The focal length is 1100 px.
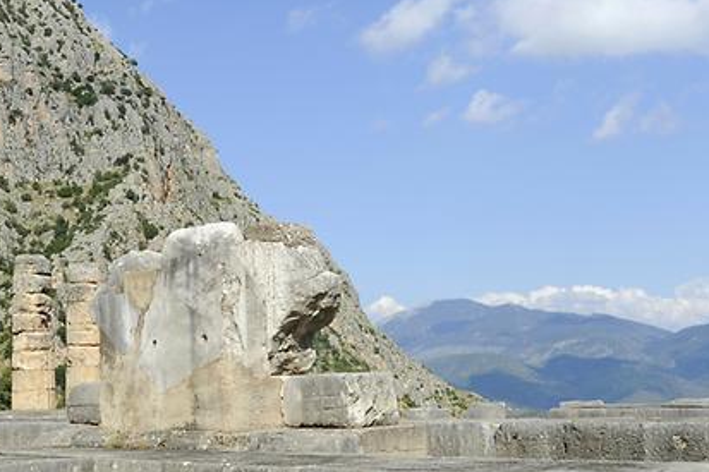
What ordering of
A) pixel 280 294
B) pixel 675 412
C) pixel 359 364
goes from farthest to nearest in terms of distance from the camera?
pixel 359 364
pixel 675 412
pixel 280 294

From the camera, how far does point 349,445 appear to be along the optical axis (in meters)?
7.26

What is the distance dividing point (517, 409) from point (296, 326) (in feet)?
21.7

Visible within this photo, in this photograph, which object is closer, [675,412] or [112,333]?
[112,333]

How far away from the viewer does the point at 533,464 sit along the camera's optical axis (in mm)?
5414

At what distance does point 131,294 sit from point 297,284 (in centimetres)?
127

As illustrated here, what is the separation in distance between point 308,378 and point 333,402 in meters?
0.25

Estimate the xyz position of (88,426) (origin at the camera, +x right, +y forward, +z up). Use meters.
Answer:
(-2.40, 9.67, -1.72)

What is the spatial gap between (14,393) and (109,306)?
50.2ft

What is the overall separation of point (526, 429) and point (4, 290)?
68.9 meters

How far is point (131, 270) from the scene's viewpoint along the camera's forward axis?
7.92m

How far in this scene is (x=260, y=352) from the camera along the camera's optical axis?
7606mm

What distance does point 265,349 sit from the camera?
300 inches

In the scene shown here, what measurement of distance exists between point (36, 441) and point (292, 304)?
382 cm

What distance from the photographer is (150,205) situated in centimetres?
7897

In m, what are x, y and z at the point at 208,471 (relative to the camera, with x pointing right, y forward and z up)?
(-0.78, 5.77, -1.25)

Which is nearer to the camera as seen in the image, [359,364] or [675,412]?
[675,412]

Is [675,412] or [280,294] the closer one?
[280,294]

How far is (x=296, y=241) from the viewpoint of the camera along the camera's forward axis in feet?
25.9

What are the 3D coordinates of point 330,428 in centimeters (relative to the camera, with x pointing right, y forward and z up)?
(-17, 747, -131)

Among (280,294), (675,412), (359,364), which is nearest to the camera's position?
(280,294)

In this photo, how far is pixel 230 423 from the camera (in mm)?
7630

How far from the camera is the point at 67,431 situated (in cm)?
956
